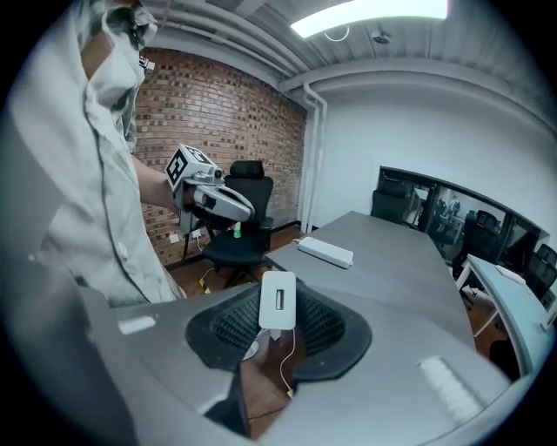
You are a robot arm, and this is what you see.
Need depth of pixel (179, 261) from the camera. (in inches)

44.2 inches.

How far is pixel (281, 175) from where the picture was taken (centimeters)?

185.5 centimeters.

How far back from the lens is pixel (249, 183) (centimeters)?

107.2 centimeters.

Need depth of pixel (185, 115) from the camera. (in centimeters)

79.9 centimeters.

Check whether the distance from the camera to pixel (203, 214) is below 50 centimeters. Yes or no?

Yes.

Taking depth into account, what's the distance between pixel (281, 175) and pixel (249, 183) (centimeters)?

90.1 centimeters.

